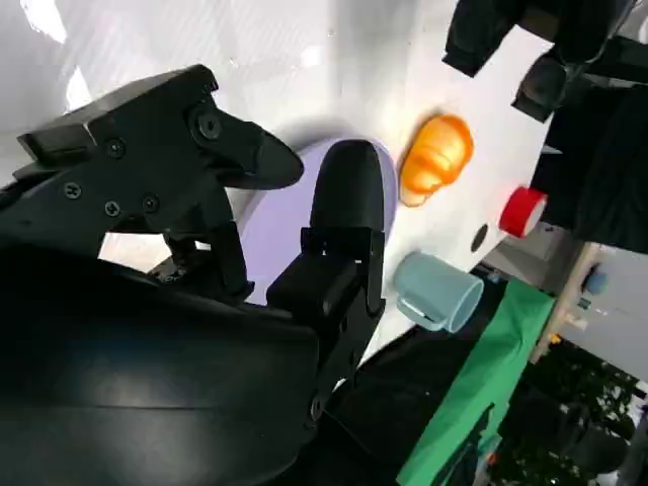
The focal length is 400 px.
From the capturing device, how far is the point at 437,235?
57.1cm

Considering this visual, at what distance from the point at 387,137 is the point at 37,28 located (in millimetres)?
277

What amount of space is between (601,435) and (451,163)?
198.1 cm

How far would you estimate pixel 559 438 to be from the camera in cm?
171.6

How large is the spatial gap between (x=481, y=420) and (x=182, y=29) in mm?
1110

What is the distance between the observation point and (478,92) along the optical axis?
0.466m

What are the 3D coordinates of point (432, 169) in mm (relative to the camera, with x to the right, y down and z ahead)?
(110, -79, 403)

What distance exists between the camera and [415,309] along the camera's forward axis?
0.544m

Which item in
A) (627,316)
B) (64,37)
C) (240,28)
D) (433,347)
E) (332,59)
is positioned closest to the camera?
(64,37)

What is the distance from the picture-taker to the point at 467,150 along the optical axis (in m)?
0.409

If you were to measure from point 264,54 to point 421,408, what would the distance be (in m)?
0.820

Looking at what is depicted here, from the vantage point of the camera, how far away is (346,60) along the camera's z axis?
0.982 feet

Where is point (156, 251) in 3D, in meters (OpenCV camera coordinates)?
(-0.109, 0.003, 0.257)

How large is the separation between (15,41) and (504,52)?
18.86 inches

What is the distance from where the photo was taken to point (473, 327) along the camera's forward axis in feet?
3.324

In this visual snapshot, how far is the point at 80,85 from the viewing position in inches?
7.42

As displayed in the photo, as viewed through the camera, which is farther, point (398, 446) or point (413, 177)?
point (398, 446)

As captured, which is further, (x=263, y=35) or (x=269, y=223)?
(x=269, y=223)

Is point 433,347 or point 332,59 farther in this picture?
point 433,347

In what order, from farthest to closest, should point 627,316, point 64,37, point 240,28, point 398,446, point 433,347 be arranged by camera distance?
point 627,316 > point 433,347 > point 398,446 > point 240,28 > point 64,37

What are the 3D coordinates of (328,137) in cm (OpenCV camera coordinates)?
(0.3, -8.9, 32.2)

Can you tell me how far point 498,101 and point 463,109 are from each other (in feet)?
0.314

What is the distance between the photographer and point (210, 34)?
8.67 inches
